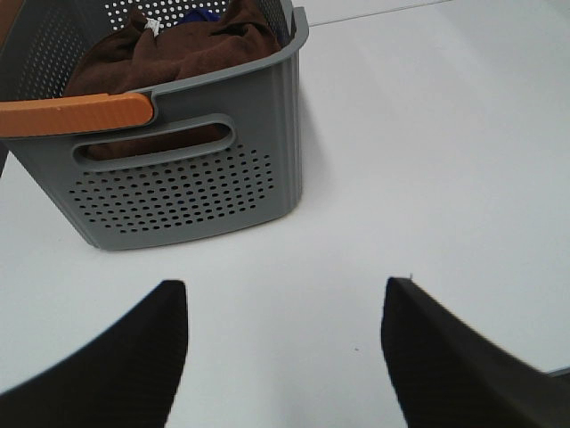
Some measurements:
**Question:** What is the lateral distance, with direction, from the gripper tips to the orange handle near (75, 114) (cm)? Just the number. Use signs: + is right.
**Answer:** -13.6

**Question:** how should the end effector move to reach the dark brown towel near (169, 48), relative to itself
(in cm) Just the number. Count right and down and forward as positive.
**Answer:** (-12.3, -4.9, 42.6)

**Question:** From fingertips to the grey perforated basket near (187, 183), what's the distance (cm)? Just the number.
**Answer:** 27.3

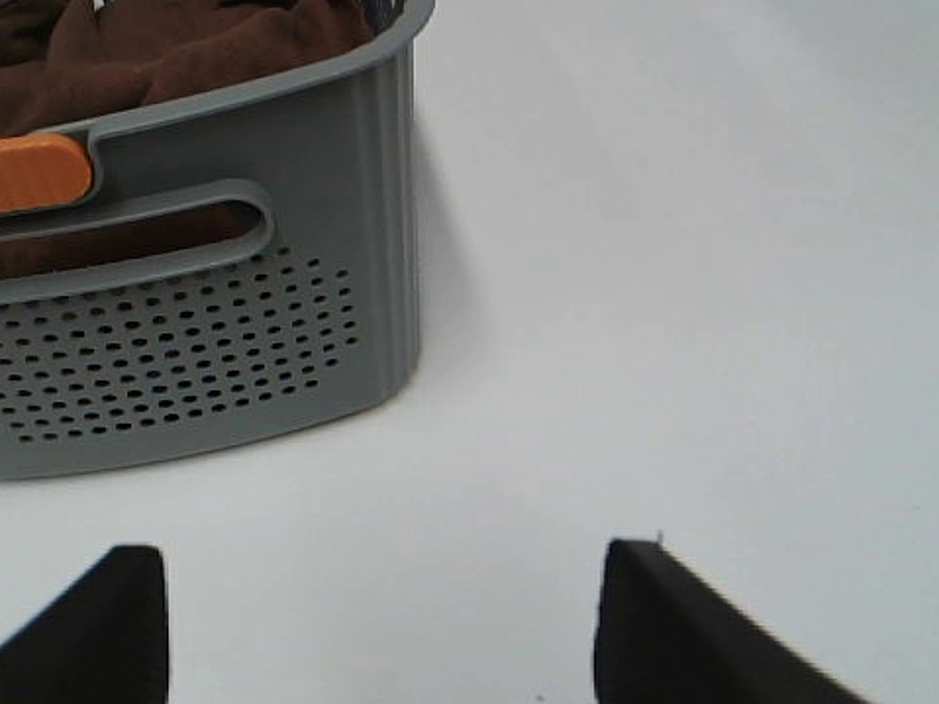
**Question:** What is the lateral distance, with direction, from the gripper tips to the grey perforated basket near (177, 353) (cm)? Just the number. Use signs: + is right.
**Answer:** -7.7

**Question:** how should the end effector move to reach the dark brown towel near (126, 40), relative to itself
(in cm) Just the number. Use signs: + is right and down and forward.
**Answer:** (-12.2, -4.8, 41.7)

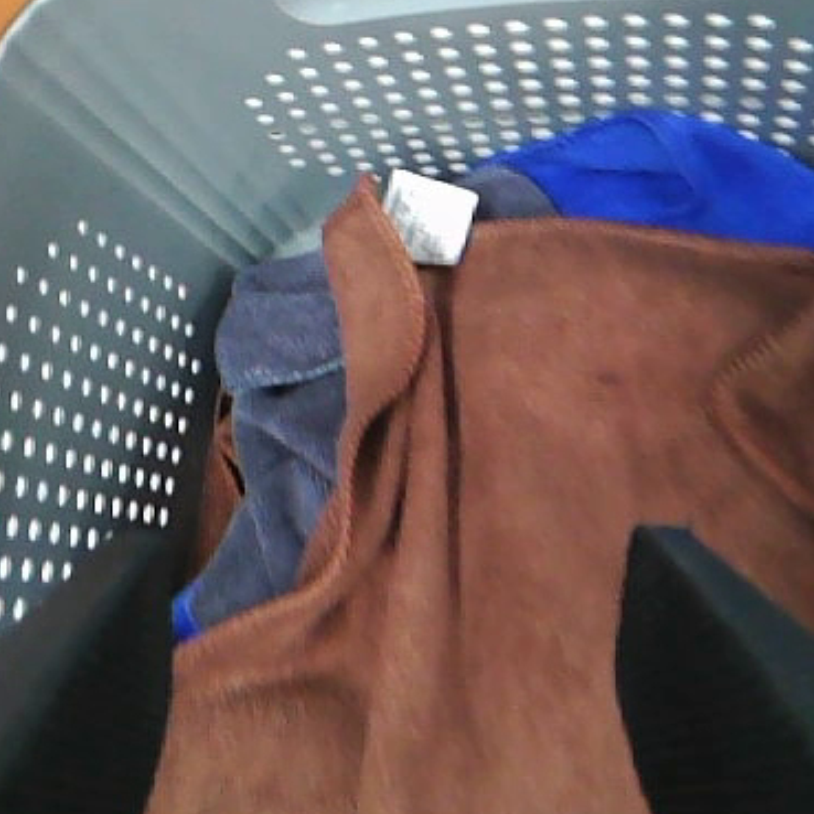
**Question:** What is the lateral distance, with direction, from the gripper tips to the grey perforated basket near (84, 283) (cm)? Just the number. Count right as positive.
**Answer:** -8.4

